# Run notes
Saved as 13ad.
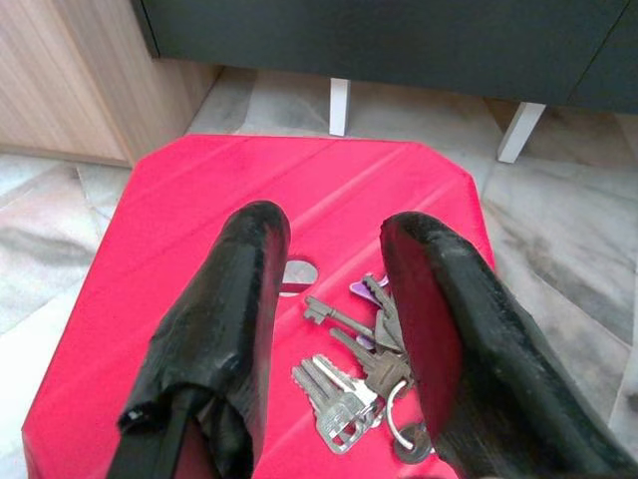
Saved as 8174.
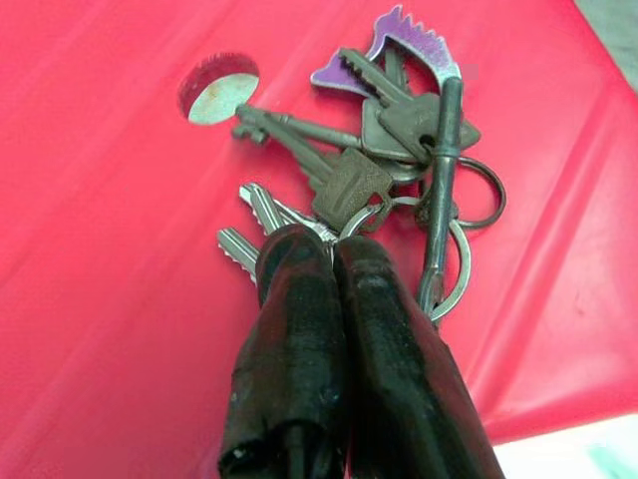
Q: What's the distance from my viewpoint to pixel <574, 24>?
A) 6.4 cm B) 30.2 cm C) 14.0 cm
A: C
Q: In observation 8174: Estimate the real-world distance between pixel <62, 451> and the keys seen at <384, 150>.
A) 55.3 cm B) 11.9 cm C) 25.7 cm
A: B
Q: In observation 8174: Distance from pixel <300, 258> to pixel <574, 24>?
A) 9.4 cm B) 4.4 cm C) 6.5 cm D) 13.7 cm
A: D
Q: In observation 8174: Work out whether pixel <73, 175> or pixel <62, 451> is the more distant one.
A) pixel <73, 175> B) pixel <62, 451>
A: A
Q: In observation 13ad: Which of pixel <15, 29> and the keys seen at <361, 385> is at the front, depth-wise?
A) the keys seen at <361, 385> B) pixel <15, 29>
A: A
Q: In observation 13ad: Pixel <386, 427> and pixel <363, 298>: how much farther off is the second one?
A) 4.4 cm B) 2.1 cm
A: A
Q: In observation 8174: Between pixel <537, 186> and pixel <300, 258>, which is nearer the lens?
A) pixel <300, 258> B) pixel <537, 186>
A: A
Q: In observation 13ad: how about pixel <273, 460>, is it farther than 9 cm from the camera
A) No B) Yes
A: B
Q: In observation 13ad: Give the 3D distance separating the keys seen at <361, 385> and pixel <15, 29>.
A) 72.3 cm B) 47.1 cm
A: A
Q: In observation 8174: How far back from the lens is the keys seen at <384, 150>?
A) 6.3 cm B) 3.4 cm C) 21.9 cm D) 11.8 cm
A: D
